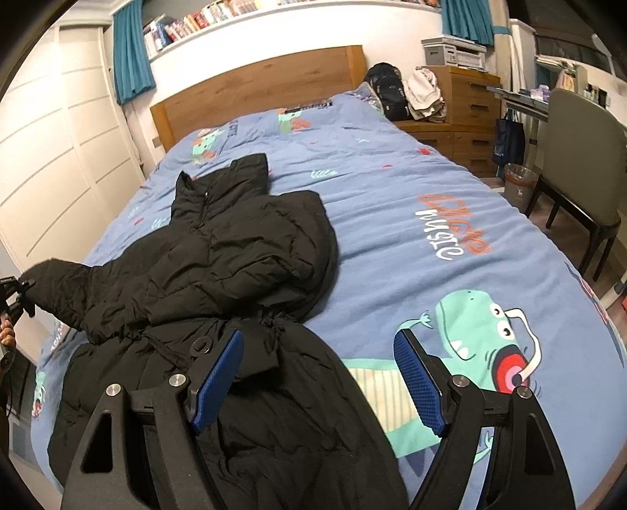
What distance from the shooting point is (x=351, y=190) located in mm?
548

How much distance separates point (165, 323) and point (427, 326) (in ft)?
1.120

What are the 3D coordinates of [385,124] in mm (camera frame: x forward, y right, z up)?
(1025, 337, 711)

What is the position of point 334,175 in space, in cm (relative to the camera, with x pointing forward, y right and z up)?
(63.1, 4.6, 25.3)

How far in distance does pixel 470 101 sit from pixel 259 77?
4.712 ft

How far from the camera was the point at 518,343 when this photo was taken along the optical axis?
21.6 centimetres

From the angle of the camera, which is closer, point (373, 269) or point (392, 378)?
point (392, 378)

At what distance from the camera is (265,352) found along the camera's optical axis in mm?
210

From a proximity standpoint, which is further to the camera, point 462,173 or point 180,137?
point 180,137

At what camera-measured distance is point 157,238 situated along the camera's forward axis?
18.73 inches

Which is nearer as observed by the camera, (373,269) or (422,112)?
(373,269)

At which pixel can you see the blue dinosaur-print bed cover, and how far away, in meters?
(392, 204), 0.467 meters

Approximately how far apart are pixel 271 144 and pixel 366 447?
3.788ft

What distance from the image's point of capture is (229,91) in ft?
4.133

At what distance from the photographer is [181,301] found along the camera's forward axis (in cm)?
28.1

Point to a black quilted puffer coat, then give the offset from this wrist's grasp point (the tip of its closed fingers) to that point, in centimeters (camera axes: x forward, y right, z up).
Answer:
[234, 251], offset (17.9, -11.2, 5.8)

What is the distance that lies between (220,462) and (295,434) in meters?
0.077

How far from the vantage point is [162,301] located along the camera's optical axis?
0.292 meters

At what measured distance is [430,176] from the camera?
555mm
